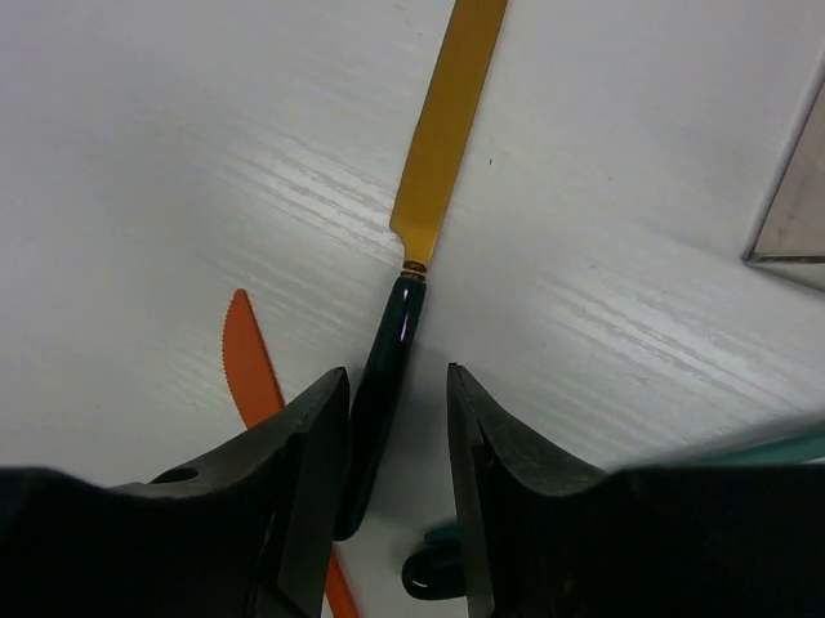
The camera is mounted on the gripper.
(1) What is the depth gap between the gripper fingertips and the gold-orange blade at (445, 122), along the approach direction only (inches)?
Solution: roughly 2.1 in
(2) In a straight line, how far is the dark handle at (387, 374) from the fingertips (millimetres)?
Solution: roughly 4 mm
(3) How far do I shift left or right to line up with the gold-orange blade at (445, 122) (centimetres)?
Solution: right by 1.4 cm
